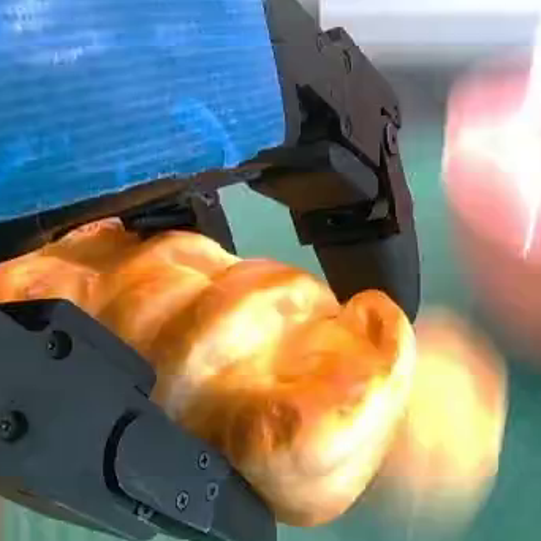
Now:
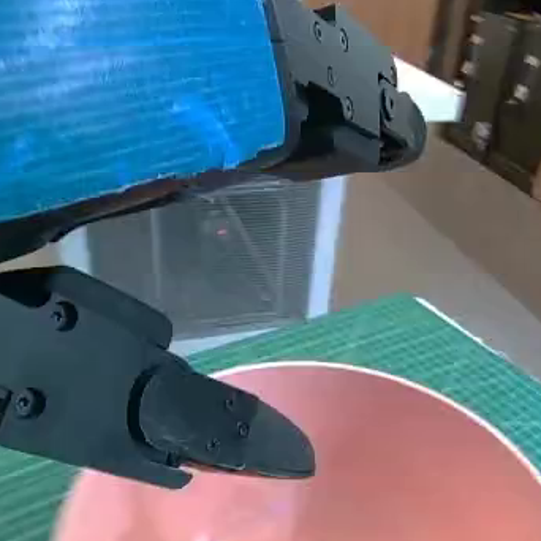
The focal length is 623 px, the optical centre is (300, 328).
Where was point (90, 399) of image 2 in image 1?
on the gripper
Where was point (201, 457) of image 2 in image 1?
on the gripper
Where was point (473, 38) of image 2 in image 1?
out of view
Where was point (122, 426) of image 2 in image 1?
on the gripper
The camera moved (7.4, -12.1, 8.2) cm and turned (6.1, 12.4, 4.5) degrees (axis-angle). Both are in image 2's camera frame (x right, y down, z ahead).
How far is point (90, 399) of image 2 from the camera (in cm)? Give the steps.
Same point in image 1: it moves with the camera, so can't triangulate
Depth ≈ 9.2 cm
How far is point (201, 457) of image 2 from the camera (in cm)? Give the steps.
Same point in image 1: it moves with the camera, so can't triangulate
Depth ≈ 10.9 cm
